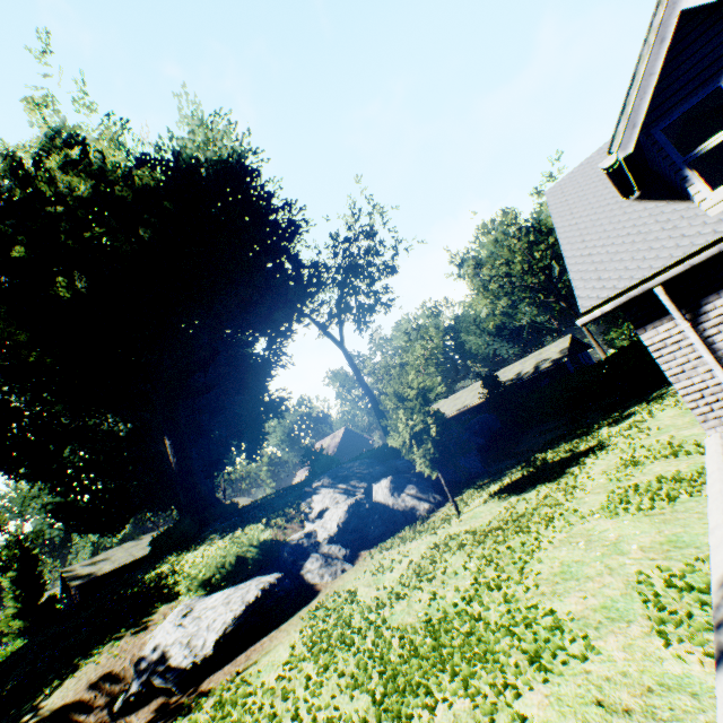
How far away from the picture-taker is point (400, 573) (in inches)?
352

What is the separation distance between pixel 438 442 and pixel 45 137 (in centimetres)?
2952

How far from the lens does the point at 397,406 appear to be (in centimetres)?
1273

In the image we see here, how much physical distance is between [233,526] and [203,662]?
26.7 feet

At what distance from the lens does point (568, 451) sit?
1343 cm

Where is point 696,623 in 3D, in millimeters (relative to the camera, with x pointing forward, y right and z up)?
(3494, 3238, -2528)

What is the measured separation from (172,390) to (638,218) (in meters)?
29.1

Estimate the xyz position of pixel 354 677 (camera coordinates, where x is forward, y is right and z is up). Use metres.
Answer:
(5.34, -0.11, -4.67)

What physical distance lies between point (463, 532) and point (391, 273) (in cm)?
2143

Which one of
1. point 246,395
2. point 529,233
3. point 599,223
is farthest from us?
point 529,233

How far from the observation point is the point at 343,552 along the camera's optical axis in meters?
12.1

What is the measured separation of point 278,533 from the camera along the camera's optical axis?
13617 mm

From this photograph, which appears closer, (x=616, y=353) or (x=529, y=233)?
(x=616, y=353)

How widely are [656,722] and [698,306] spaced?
5.50 m

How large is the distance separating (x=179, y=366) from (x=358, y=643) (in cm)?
2605

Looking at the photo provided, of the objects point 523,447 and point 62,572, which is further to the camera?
point 62,572

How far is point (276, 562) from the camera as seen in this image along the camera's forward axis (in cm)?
1166

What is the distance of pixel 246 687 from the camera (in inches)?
260

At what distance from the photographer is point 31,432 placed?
23.2 meters

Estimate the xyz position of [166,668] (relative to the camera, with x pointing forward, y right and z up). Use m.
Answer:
(8.11, -4.37, -6.88)

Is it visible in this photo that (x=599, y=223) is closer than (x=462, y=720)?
No

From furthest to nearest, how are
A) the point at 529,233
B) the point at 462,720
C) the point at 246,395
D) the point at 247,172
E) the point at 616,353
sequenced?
the point at 529,233, the point at 246,395, the point at 616,353, the point at 247,172, the point at 462,720

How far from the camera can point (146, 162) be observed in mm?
21672
